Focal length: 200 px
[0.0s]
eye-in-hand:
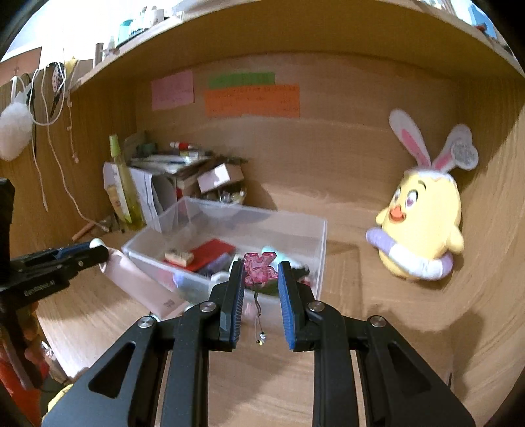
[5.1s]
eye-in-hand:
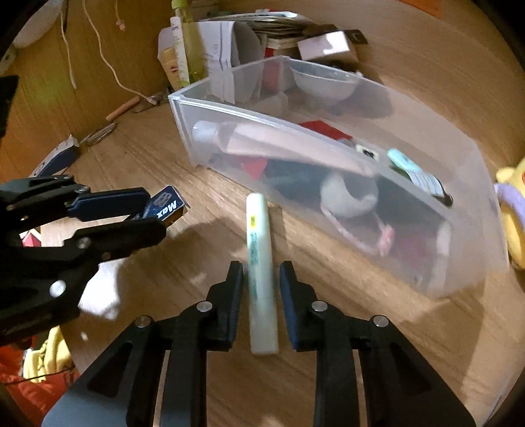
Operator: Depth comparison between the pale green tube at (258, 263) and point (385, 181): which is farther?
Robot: the pale green tube at (258, 263)
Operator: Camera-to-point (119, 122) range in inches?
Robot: roughly 11.3in
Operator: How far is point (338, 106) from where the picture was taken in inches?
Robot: roughly 7.9in
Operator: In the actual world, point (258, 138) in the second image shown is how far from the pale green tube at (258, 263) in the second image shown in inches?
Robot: roughly 2.8in
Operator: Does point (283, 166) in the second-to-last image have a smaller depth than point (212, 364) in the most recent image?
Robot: no
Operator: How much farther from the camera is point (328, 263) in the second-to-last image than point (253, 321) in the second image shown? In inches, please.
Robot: 8.6in
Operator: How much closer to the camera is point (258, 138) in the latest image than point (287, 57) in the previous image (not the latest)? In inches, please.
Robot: 6.9in
